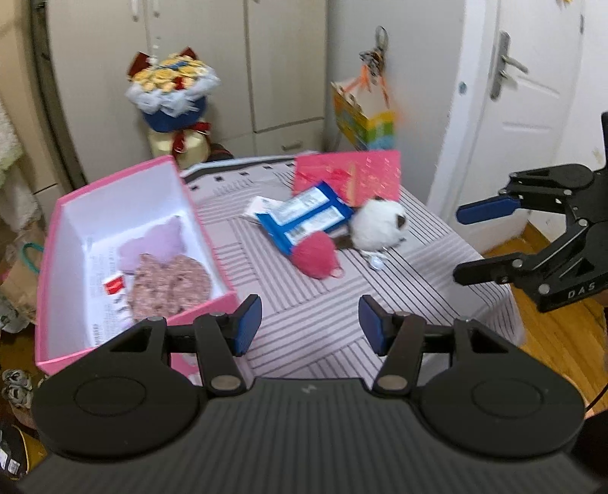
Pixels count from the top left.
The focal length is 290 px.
- Suppose the flower bouquet is pushed on its left side, camera view. Does it slide toward the pink pompom?
= yes
- Reading the objects left to right like words in a sentence, does the flower bouquet come before or after the pink pompom?
= before
- Counting pixel rows from the top of the image, which of the white fluffy toy or the flower bouquet has the lower row index?
= the flower bouquet
